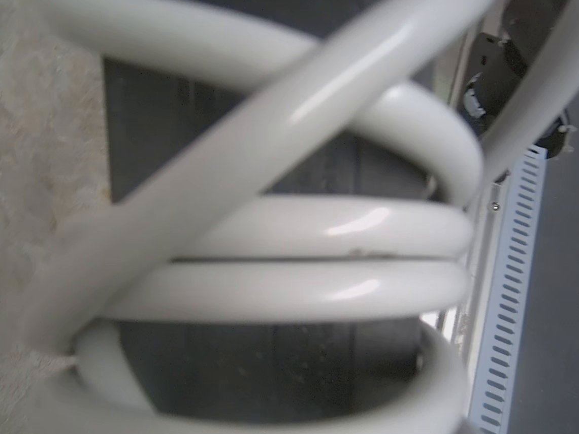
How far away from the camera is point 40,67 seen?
15.28 inches

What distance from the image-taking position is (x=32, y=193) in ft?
1.089

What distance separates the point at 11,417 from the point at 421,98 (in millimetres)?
367

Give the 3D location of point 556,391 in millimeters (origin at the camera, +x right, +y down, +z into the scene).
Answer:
(273, 169, 346)

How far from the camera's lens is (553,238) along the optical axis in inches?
16.34

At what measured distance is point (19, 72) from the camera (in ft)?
1.251

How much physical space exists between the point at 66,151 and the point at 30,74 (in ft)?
0.331

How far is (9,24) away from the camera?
15.89 inches

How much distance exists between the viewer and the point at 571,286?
395mm

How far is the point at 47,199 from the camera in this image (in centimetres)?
33.2

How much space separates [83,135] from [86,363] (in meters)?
0.376

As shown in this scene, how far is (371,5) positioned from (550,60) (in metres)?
0.044

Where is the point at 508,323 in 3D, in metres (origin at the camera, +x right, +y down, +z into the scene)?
(0.231, 0.108, 0.363)

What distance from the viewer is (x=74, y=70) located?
0.394 meters

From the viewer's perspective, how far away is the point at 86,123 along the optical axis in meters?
0.372

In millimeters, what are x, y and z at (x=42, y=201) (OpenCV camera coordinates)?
(-248, -14, 331)

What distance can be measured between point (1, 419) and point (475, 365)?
1.438ft

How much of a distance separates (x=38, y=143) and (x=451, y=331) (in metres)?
0.466
